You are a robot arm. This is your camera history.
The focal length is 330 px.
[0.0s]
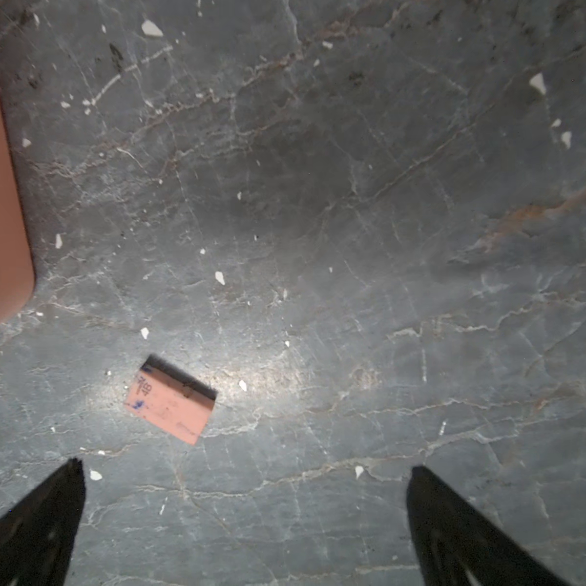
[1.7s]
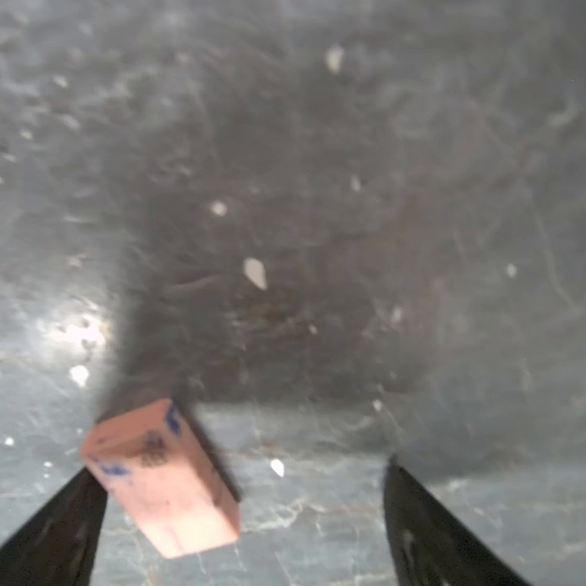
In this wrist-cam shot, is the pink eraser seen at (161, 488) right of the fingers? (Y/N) N
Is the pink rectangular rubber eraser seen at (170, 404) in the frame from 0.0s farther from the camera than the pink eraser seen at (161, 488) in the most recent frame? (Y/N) Y
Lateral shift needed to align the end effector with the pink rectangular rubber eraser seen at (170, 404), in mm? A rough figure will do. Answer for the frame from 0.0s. 45 mm left
